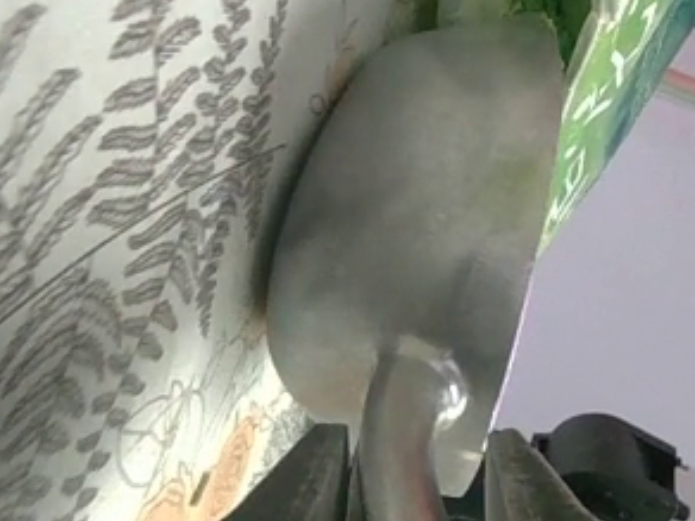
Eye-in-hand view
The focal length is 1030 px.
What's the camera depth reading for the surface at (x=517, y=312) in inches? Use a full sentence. The depth of the surface at (x=517, y=312) is 6.1 inches.
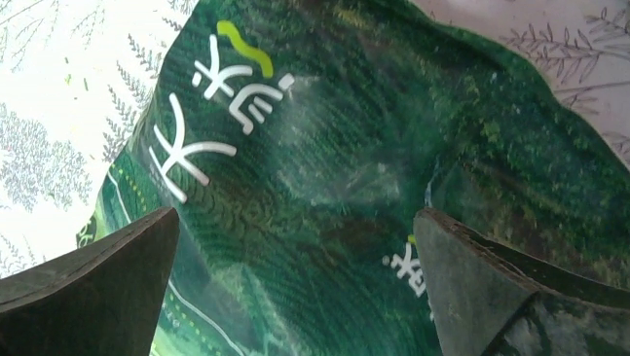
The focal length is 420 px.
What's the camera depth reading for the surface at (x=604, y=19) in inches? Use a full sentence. The depth of the surface at (x=604, y=19) is 5.7 inches.
